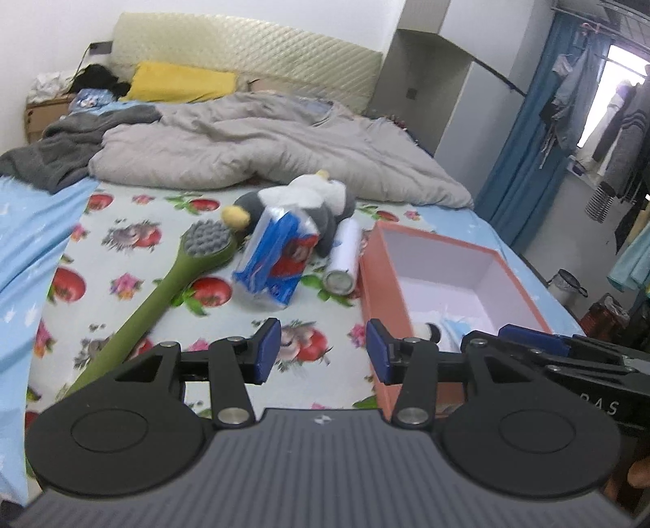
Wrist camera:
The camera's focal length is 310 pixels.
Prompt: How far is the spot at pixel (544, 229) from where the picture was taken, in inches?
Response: 80.0 in

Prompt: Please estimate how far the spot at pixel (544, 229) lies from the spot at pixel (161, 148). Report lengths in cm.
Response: 263.5 cm

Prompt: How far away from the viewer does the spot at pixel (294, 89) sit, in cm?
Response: 178.7 cm

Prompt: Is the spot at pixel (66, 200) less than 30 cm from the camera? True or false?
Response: false

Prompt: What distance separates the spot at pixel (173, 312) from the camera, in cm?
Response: 40.9 cm

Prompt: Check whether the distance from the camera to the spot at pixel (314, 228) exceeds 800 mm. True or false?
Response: false

